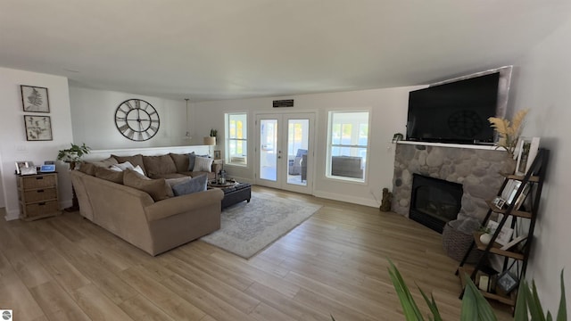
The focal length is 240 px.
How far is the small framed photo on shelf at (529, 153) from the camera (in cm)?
210.5
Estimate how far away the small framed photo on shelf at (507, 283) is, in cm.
217.8
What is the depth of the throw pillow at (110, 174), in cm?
324.1
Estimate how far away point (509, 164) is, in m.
2.217
